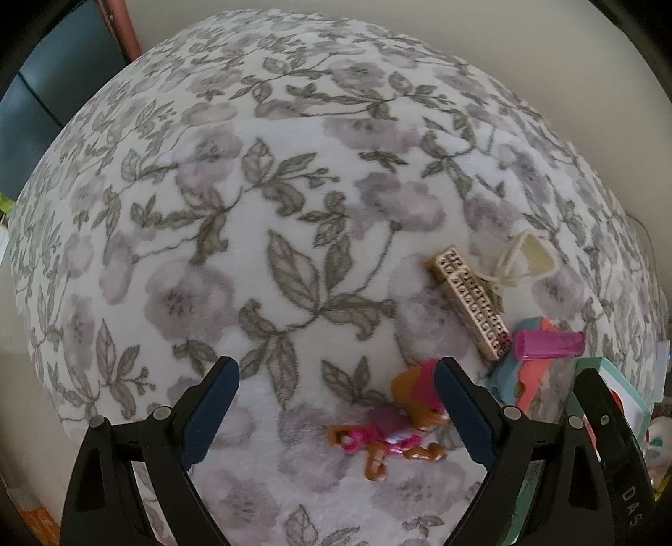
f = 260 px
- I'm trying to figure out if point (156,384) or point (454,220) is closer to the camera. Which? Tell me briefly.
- Of point (156,384) and point (454,220), the lower depth value goes to point (156,384).
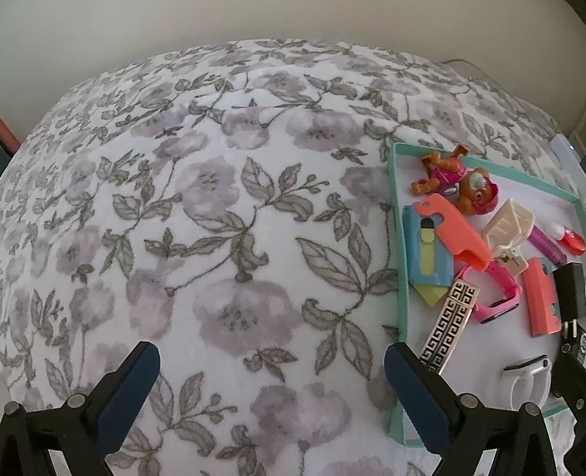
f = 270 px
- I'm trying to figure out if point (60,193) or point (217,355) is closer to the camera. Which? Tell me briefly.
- Of point (60,193) and point (217,355), the lower depth value goes to point (217,355).
